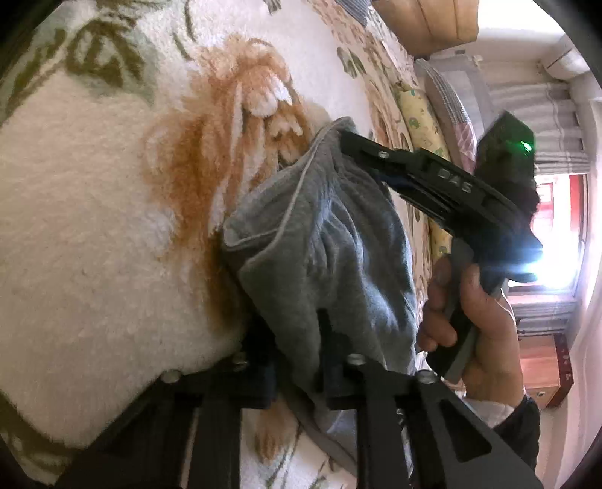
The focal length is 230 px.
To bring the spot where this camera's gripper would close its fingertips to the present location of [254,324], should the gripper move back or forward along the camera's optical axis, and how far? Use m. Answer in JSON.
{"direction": "back", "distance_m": 0.033}

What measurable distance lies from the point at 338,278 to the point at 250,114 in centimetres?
9.5

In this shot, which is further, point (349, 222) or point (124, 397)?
point (349, 222)

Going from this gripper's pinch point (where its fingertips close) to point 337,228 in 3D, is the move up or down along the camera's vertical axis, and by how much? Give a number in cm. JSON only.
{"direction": "up", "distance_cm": 4.8}

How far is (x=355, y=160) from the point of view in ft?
0.49

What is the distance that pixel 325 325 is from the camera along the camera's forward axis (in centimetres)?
10.2

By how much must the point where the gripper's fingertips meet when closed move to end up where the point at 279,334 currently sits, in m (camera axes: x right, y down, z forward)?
(-0.007, -0.002, -0.040)

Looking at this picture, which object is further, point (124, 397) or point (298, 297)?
point (298, 297)

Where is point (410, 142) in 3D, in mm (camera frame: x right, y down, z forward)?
(240, -240, 413)

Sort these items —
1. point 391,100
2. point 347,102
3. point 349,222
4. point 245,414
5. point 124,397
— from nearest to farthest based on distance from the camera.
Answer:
point 124,397, point 245,414, point 349,222, point 347,102, point 391,100

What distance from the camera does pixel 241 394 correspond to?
6.3cm

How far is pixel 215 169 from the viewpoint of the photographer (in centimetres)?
8.3

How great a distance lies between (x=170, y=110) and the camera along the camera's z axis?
64 mm

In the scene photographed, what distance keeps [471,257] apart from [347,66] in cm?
25.7

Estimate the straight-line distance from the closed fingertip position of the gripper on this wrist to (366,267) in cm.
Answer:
5.8

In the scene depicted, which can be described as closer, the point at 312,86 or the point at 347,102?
the point at 312,86

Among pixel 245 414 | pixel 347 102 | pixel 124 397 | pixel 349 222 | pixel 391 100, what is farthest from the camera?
pixel 391 100

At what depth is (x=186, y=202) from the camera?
0.241 feet

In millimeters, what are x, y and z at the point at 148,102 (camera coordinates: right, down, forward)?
(-54, -54, 56)

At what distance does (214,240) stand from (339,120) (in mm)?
134

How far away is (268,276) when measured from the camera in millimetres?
83

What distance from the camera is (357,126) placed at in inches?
8.20

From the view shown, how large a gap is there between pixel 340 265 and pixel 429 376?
70 millimetres

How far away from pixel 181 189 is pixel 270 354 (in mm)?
71

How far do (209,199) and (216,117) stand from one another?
0.04 metres

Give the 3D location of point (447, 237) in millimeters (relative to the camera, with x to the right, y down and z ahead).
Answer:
(345, -40, 458)

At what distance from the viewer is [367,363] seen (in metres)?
0.08
